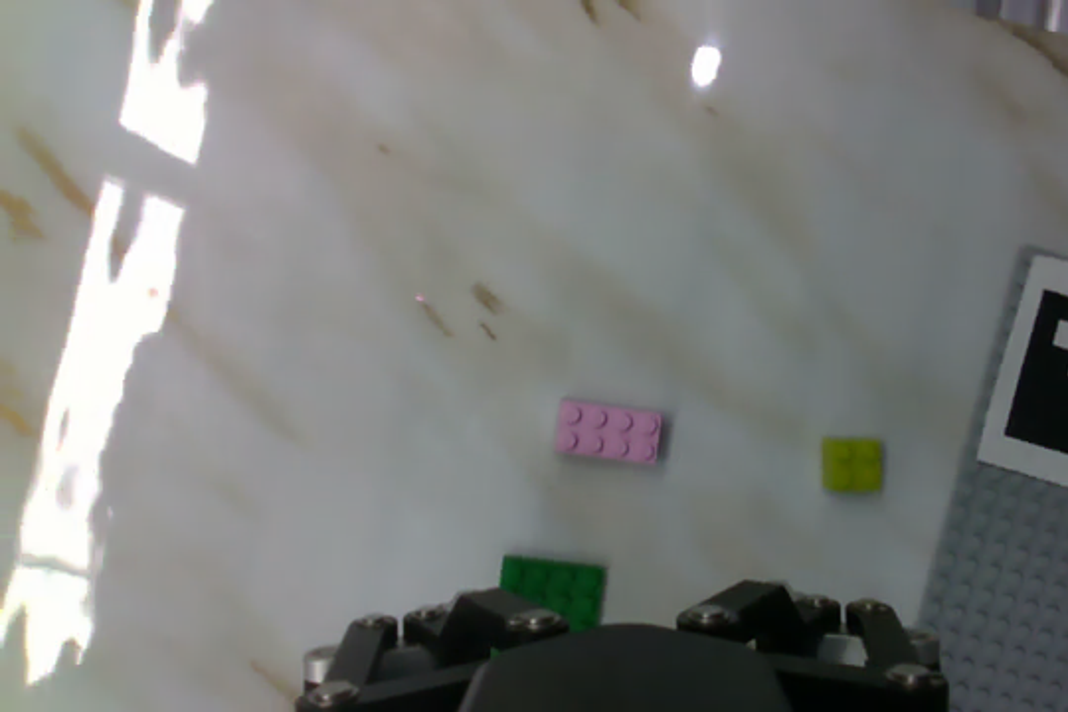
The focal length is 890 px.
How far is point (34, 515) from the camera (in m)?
0.27
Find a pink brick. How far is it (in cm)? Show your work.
Pixel: (604, 432)
Edges: (559, 425), (658, 439)
Span in pixels = √((658 - 559)² + (439 - 425)²) = 100 px
Physical span ≈ 3.1 cm
Depth = focal length · physical span / span in pixels = 890 · 3.1 / 100 = 27.6 cm
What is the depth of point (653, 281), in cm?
28.7
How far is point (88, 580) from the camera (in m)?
0.27
